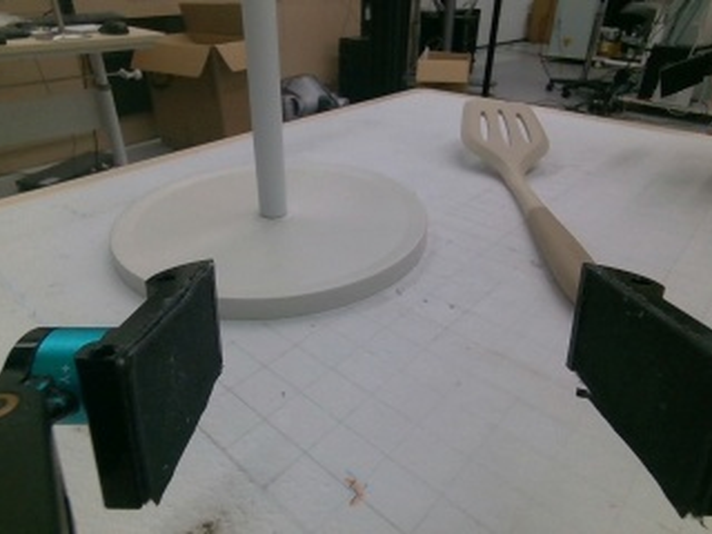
Q: Compare the depth of the surface at (12, 87) and the spatula located at (552, 236); which is closer to the camera?
A: spatula located at (552, 236)
Q: Which is at a greater distance from the camera, the surface at (690, 165) or the surface at (228, 281)?
A: surface at (690, 165)
Q: Distance from camera to the surface at (299, 443): does it exceed 300 mm? Reply YES or NO.
A: NO
Q: How far apart, point to point, are the surface at (228, 281) and the spatula located at (552, 236), in millimeters?
A: 195
Q: Compute the depth of the surface at (394, 412) in camera coordinates. [millimeters]
A: 197
Q: How much distance separates the camera from the surface at (7, 125), in millimeters?
A: 1709
Q: Find the distance between the surface at (650, 167) and the camera. [millimeters]
A: 449
